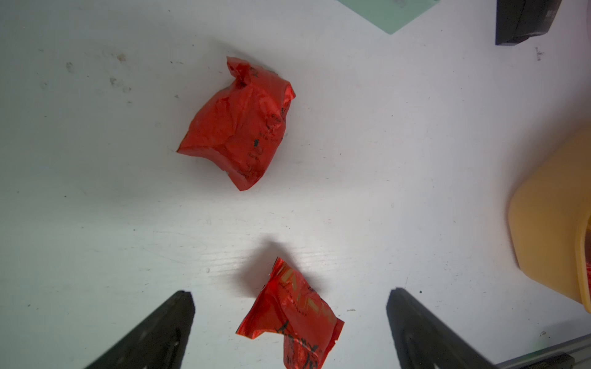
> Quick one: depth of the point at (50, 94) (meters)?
about 0.122 m
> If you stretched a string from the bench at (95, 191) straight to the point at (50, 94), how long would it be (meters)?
about 0.058 m
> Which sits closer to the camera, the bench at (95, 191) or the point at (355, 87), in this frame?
the bench at (95, 191)
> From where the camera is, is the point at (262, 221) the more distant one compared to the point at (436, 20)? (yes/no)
no
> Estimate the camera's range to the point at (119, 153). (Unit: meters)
about 0.136 m
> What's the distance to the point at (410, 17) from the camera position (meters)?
about 0.158 m
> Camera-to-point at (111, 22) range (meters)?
about 0.126 m
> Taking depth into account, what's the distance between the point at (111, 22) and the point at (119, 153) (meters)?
about 0.075 m
